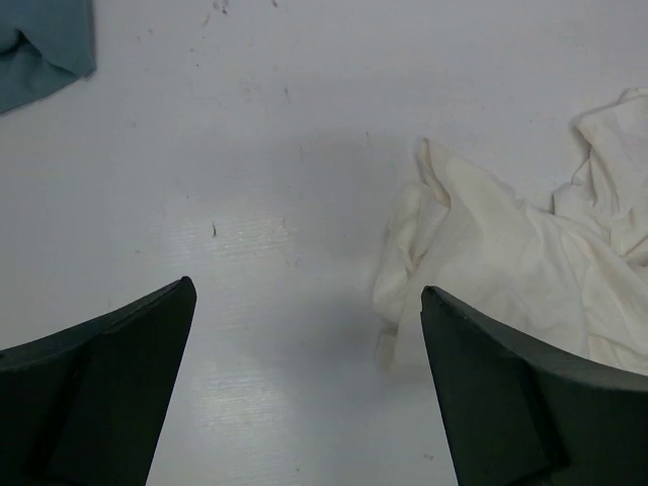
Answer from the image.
the depth at point [480, 100]? Answer in metres. About 0.380 m.
Need depth of point [138, 272] from the camera. Answer in metres. About 0.350 m.
I'd like the distance from the camera to point [132, 340]. Answer in metres. About 0.102 m.
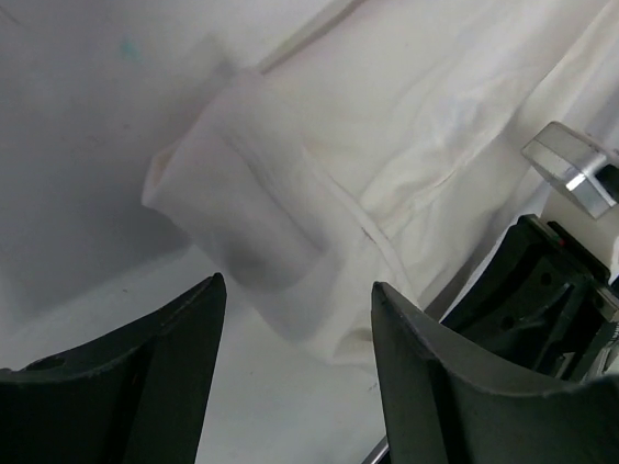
the depth at point [58, 66]? Answer in metres. About 0.116 m.
Need depth of point [361, 150] from the camera. Answer in metres. About 0.189 m.
I'd like the distance from the camera to point [218, 407]. Answer in metres. About 0.215 m.
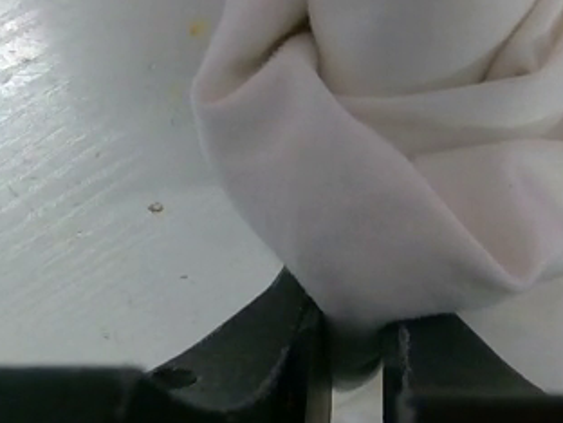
the depth at point [544, 116]? Answer in metres. About 0.118 m.
Need depth of point [125, 214] from the camera. Answer in metres. About 0.159 m.
I'd like the distance from the camera to point [336, 93]. Answer in metres. About 0.117 m.
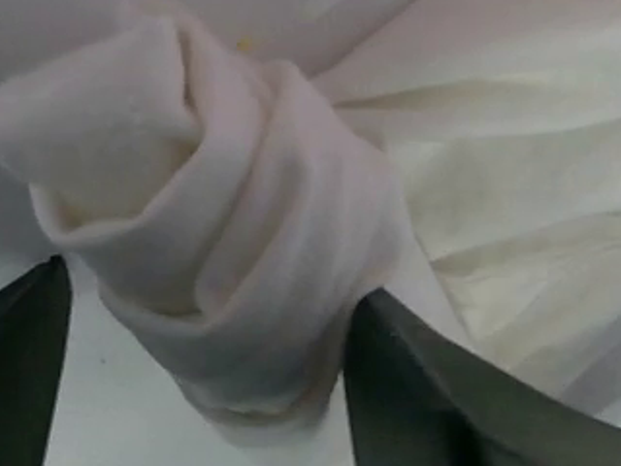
the depth at point [499, 301]? Answer in metres. About 0.219 m.
Need depth of point [160, 284] from the camera. Answer in metres. About 0.125 m.
I'd like the distance from the camera to point [412, 424]. Answer in metres. About 0.095 m.
